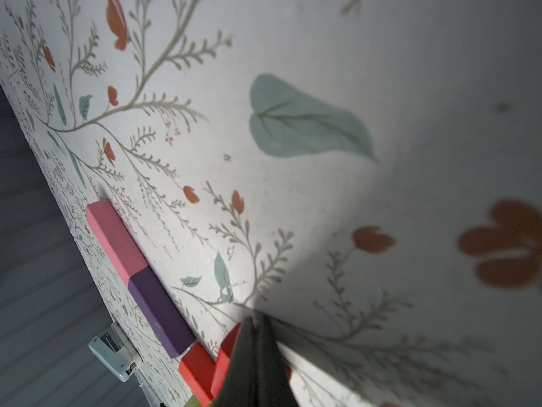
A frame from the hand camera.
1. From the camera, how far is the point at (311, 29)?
0.044 m
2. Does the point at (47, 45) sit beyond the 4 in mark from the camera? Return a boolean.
true
